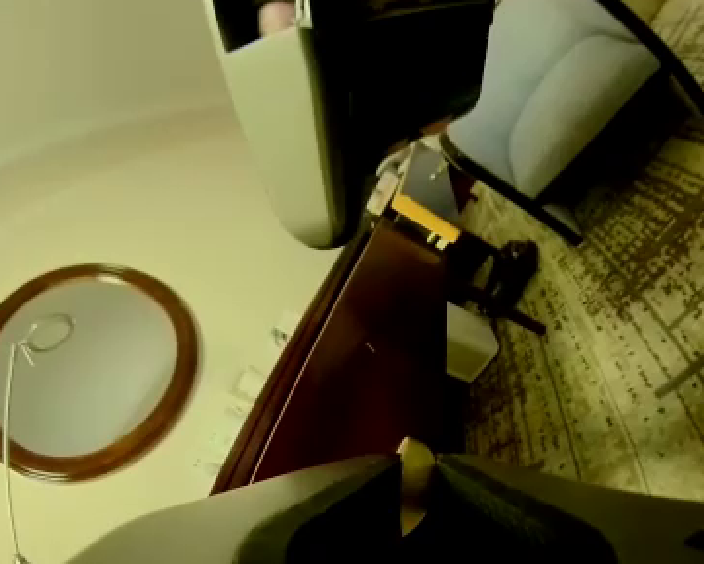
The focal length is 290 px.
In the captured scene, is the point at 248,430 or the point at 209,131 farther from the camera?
the point at 209,131

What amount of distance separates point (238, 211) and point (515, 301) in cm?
149.0

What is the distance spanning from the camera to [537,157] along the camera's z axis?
30.14 inches

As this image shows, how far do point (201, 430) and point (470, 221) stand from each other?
224.7cm

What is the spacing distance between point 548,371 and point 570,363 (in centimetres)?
8.8

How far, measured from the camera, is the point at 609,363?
0.570m

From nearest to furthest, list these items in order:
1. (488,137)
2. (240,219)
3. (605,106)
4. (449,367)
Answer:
(605,106)
(488,137)
(449,367)
(240,219)

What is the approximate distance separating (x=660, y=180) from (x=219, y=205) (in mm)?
1936

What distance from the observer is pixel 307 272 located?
57.57 inches

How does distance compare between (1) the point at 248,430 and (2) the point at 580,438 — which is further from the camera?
(2) the point at 580,438

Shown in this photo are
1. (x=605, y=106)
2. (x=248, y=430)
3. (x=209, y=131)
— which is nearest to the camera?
(x=248, y=430)

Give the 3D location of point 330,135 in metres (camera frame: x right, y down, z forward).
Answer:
(-0.007, -0.045, 0.088)

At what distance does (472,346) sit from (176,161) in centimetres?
205.0

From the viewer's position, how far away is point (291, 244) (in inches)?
62.05

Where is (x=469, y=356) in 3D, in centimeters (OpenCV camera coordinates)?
(48.2, 30.9, 113.7)

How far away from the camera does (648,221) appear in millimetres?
600

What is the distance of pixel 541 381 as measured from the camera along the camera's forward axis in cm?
79.4

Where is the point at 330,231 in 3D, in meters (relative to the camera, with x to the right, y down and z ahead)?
(-0.008, -0.019, 0.111)

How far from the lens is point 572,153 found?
68.3cm

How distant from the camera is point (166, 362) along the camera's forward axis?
0.892m

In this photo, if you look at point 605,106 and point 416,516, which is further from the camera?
point 605,106

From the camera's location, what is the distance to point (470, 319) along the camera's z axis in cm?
122.9
